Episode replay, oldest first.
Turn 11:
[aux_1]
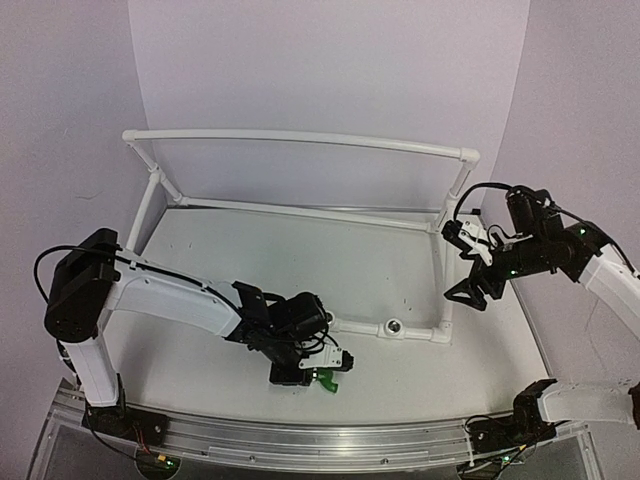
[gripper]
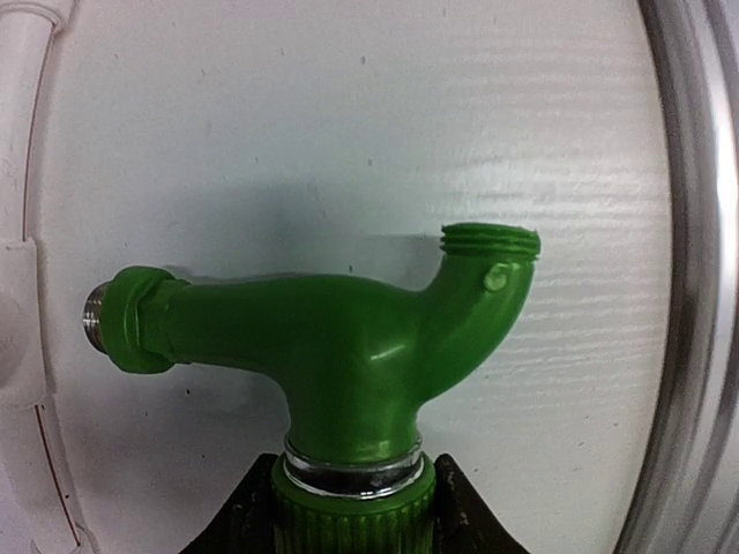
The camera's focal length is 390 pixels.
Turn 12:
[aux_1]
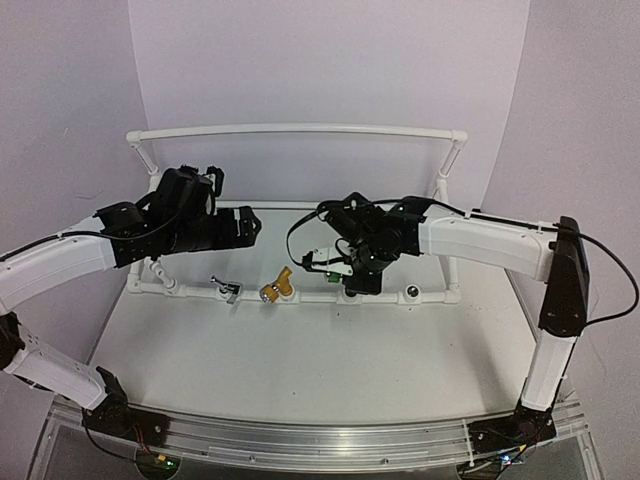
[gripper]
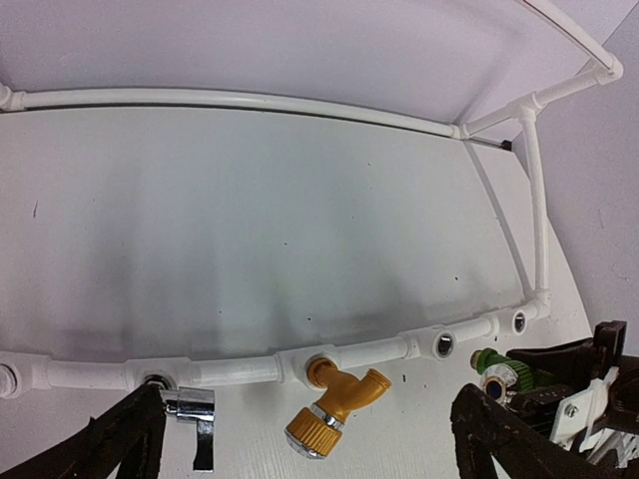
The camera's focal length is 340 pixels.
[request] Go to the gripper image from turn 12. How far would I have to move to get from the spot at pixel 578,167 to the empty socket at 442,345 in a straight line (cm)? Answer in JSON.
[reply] {"result_cm": 58.6}
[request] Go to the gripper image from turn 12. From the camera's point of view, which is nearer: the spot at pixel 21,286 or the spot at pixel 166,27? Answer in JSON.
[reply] {"result": "spot at pixel 21,286"}
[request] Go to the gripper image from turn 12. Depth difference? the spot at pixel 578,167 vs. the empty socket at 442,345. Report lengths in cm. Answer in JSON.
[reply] {"result_cm": 24.4}
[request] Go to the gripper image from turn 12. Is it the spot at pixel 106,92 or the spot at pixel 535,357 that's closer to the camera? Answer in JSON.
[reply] {"result": "spot at pixel 535,357"}
